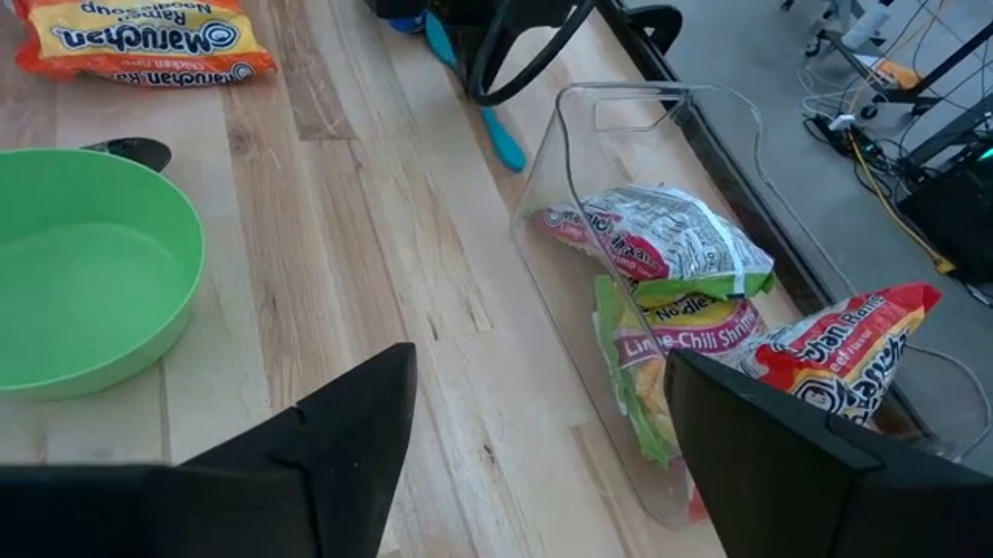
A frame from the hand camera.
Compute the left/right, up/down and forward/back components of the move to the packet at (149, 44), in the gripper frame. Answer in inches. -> left by 8.9, up by 3.4, forward by 9.7
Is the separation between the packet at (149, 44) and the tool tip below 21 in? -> yes
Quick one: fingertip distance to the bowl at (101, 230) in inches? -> 10.7
